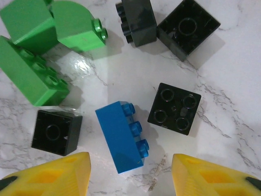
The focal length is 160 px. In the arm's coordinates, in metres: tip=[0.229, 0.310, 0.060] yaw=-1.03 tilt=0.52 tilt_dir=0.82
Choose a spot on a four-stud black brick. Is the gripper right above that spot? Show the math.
Four-stud black brick: at (174, 108)
Spot straight below the gripper: (135, 153)
Error right in the picture ≈ 0.028 m
Error up in the picture ≈ 0.031 m
Picture right, in the arm's axes = (cos(yaw), sin(yaw)) = (cos(-1.03), sin(-1.03)) = (0.515, -0.857)
Picture up, in the arm's axes = (-sin(yaw), cos(yaw)) = (0.857, 0.515)
Move = error right × picture right + error up × picture up = 0.028 × (0.515, -0.857) + 0.031 × (0.857, 0.515) = (0.041, -0.008) m
Goal = tip + move = (0.229, 0.310) + (0.041, -0.008) = (0.270, 0.302) m
Length of the move = √(0.041² + (-0.008)²) = 0.042 m
Lined up (within 0.02 m)? 0.042 ≥ 0.02, so no
